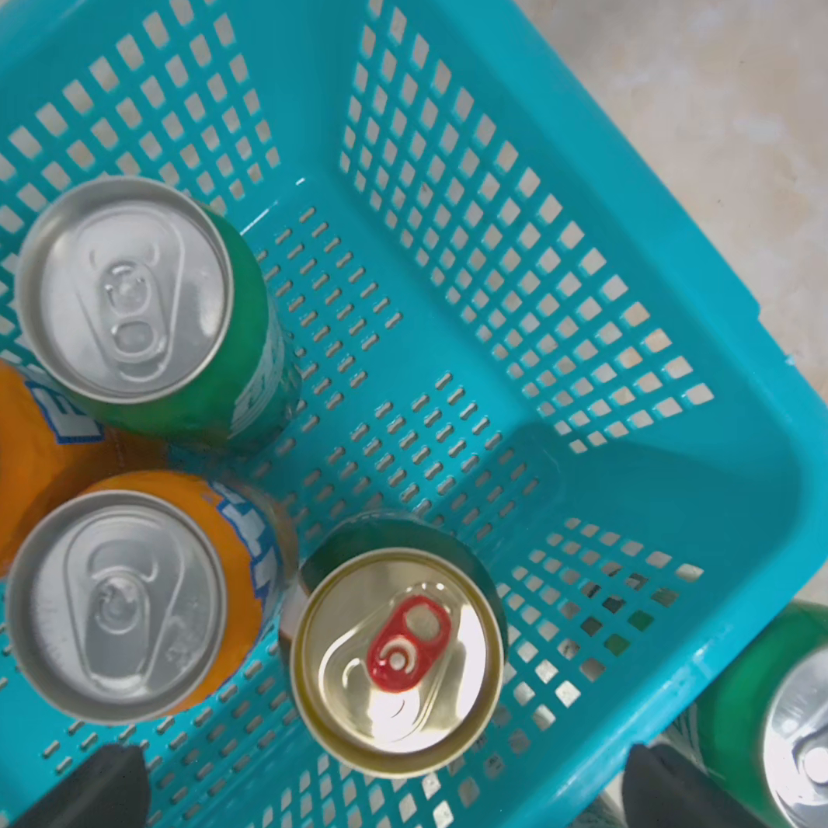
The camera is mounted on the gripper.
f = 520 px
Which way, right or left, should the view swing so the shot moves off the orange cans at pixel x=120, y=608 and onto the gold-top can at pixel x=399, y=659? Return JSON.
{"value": "right"}
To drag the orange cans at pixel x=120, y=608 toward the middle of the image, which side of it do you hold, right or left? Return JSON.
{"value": "right"}
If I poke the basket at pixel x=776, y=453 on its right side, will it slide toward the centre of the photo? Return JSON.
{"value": "yes"}
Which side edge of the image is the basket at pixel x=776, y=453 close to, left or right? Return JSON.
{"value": "right"}
